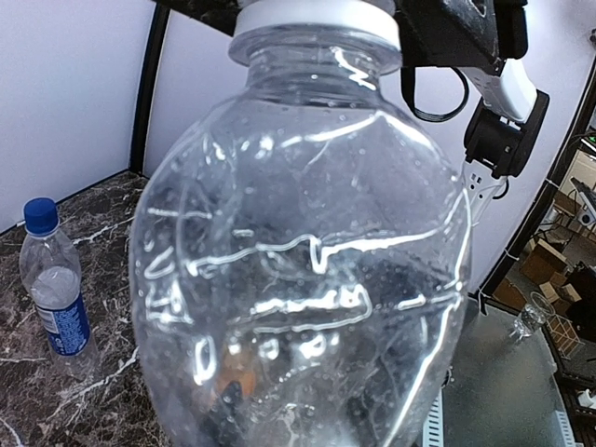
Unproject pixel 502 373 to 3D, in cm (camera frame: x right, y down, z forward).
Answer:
(43.9, 30.8, 51.2)

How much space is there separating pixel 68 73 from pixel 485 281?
3.533 ft

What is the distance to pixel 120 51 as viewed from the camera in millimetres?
601

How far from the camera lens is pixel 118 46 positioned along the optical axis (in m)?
0.585

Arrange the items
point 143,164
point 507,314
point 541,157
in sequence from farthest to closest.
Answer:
1. point 143,164
2. point 507,314
3. point 541,157

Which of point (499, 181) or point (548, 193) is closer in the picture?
point (499, 181)

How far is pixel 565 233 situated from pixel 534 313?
385.0 cm

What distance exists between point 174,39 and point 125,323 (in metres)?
0.671

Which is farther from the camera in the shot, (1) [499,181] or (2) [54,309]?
(1) [499,181]

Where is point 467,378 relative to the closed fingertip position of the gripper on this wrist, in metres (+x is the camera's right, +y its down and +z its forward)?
(0.325, 0.231, 0.392)

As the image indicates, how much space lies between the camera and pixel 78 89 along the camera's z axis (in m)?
0.537

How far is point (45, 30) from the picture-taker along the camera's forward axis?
382 millimetres

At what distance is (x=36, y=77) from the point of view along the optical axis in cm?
41.8

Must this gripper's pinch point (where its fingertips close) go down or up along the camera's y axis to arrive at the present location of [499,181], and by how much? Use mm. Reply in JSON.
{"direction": "up", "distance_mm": 114}

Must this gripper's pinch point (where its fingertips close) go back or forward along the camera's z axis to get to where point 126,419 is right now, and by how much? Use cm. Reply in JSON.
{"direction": "forward", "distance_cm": 19.6}

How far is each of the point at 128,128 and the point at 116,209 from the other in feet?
0.887

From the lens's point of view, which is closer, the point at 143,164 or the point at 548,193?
the point at 548,193

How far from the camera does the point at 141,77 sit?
715 millimetres

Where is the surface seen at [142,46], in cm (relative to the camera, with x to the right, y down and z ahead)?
(-37.3, -44.9, 65.7)

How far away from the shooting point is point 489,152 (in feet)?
1.224

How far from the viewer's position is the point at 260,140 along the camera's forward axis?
0.069 meters

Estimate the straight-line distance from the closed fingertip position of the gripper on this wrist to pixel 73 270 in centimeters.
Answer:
24.9

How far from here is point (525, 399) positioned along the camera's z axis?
456 mm

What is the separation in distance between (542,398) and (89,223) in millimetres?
1016

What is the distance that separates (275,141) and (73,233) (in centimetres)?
60.7

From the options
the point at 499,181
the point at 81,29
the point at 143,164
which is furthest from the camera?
the point at 143,164

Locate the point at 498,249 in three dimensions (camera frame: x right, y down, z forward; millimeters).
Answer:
(512, 59, 671)
